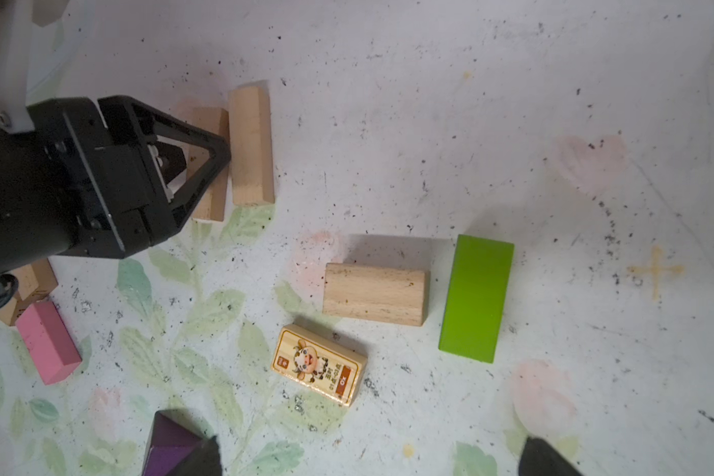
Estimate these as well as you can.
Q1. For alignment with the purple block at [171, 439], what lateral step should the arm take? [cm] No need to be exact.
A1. 14 centimetres left.

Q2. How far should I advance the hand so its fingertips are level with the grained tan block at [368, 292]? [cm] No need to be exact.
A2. 11 centimetres.

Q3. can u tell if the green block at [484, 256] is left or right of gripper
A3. Right.

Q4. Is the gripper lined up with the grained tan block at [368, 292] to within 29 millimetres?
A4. Yes.

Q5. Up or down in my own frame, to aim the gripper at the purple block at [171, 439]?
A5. Down.

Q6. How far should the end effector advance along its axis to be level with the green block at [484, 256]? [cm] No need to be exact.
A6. 10 centimetres.

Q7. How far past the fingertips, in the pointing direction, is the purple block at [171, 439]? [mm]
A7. 110 millimetres.

